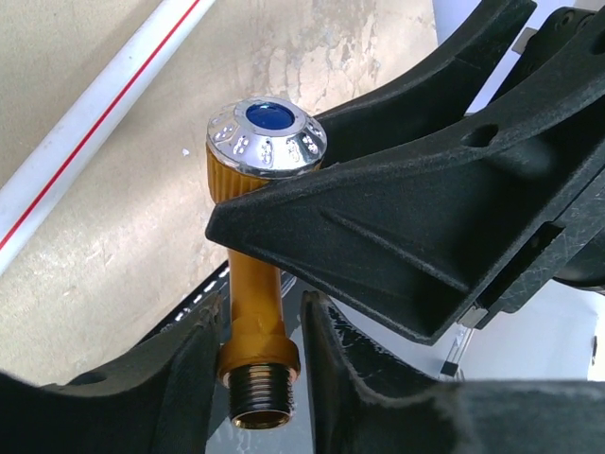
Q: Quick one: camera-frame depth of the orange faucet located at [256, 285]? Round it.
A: I'd estimate 0.14 meters.
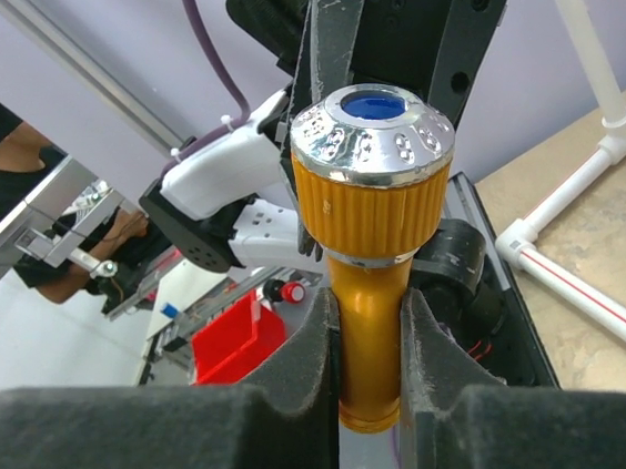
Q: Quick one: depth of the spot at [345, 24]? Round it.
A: I'd estimate 0.19 meters.
